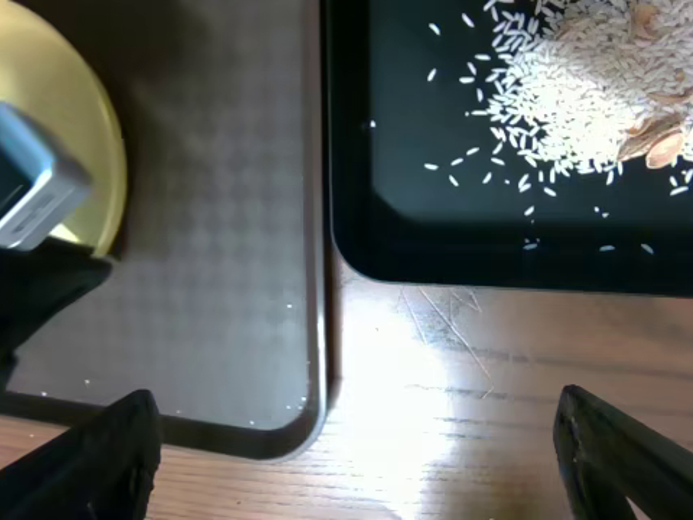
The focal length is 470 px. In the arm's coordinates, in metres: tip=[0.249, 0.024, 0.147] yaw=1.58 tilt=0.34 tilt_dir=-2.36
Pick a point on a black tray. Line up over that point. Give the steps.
Black tray: at (425, 231)
Where the gripper would land: (413, 287)
Error right in the image ≈ 0.001 m
Error up in the image ≈ 0.021 m
Image right, in the arm's axes = (cos(yaw), sin(yaw)) = (cos(1.58), sin(1.58)) = (-0.009, 1.000)
Image up, in the arm's axes = (-sin(yaw), cos(yaw)) = (-1.000, -0.009)
Move = error right × image right + error up × image up = 0.001 × (-0.009, 1.000) + 0.021 × (-1.000, -0.009) = (-0.021, 0.001) m
Goal = tip + move = (0.249, 0.024) + (-0.021, 0.001) = (0.228, 0.025) m
Distance to move = √((-0.021)² + 0.001²) = 0.021 m
Already lined up (within 0.02 m)? 0.021 ≥ 0.02, so no
